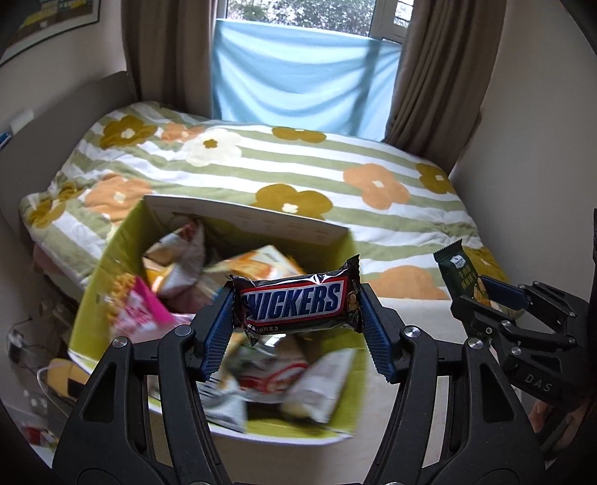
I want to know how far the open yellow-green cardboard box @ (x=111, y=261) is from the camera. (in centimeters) 21.9
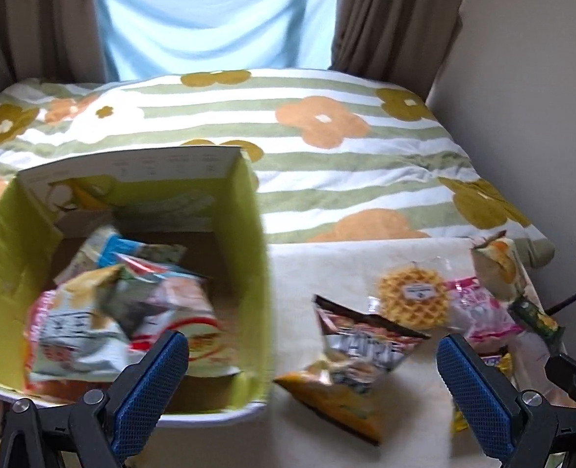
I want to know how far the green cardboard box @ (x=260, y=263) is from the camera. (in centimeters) 22.7
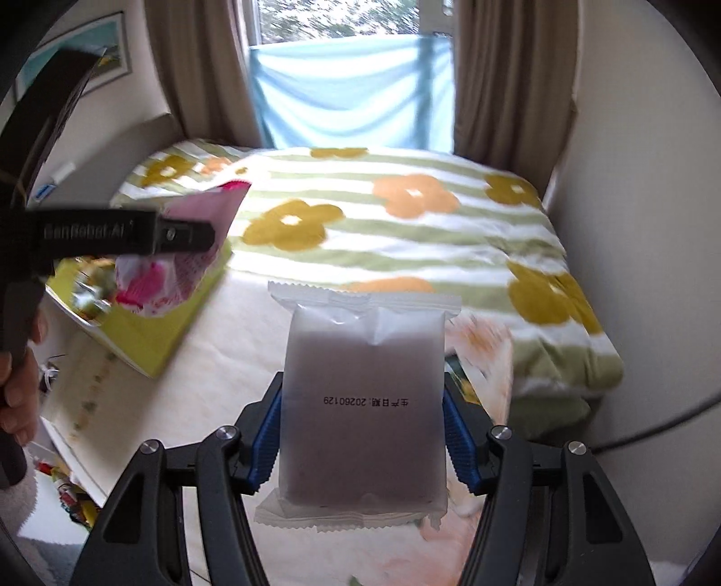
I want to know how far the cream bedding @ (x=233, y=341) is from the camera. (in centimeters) 32.6
